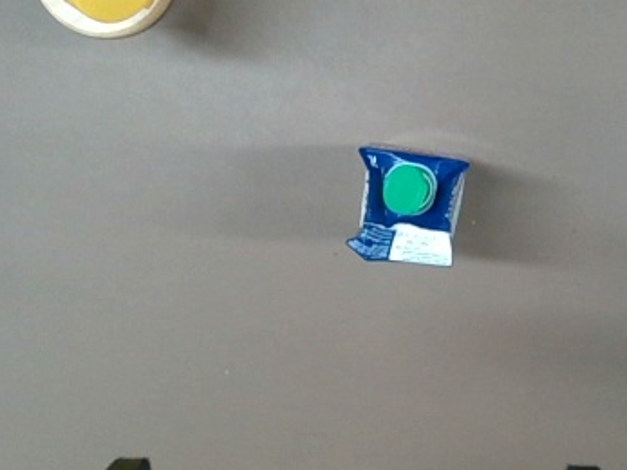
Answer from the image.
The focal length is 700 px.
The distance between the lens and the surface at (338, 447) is 26.6 inches.
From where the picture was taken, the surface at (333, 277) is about 25.8 inches away.
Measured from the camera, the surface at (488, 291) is 24.8 inches away.
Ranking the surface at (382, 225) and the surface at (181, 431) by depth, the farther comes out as the surface at (181, 431).
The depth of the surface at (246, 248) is 26.2 inches.
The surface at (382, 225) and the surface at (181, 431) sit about 14.6 inches from each other.
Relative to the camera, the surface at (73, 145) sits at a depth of 26.8 inches.
